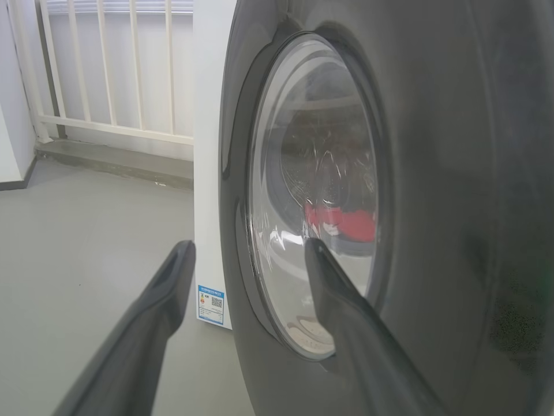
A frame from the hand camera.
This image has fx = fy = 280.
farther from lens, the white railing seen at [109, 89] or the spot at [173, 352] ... the white railing seen at [109, 89]
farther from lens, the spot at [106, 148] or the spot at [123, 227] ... the spot at [106, 148]
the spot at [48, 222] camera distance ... 94.7 centimetres
